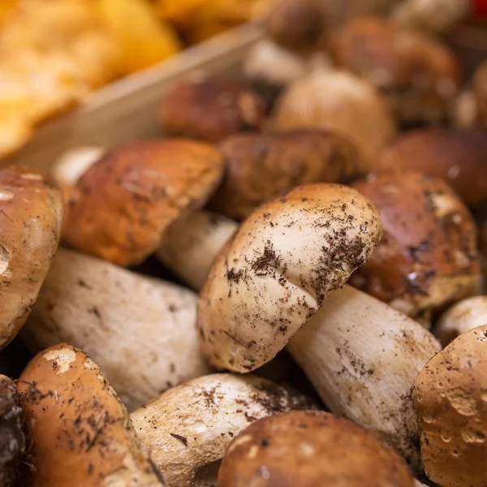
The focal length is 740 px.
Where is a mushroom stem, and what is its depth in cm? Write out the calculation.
Pixel: (367, 364)
Edge pixels: (328, 297), (419, 467)
Apparent size = √((419 − 328)² + (467 − 297)²) = 193 px
Physical size ≈ 6.2 cm
Depth = focal length × physical size / apparent size = 740 × 6.2 / 193 = 23.8 cm
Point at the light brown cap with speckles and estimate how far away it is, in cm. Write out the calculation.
Pixel: (282, 271)
Edge pixels: (205, 355), (356, 191)
Apparent size = √((356 − 205)² + (355 − 191)²) = 223 px
Physical size ≈ 6.6 cm
Depth = focal length × physical size / apparent size = 740 × 6.6 / 223 = 21.9 cm
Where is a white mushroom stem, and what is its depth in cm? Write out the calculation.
Pixel: (119, 325)
Edge pixels: (43, 286), (209, 370)
Apparent size = √((209 − 43)² + (370 − 286)²) = 186 px
Physical size ≈ 6.6 cm
Depth = focal length × physical size / apparent size = 740 × 6.6 / 186 = 26.3 cm
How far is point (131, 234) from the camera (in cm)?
26.5
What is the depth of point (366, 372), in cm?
23.5
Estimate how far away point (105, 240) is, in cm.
27.3
